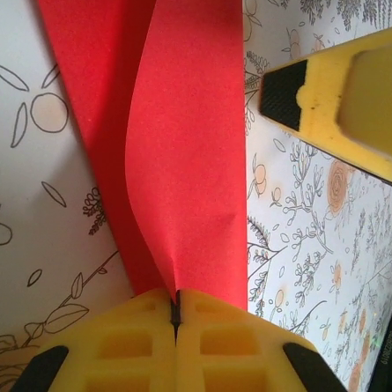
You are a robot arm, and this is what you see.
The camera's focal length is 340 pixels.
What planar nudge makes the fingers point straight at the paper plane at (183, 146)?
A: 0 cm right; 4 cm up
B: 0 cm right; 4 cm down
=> A
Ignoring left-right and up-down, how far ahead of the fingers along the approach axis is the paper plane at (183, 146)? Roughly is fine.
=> 3 cm
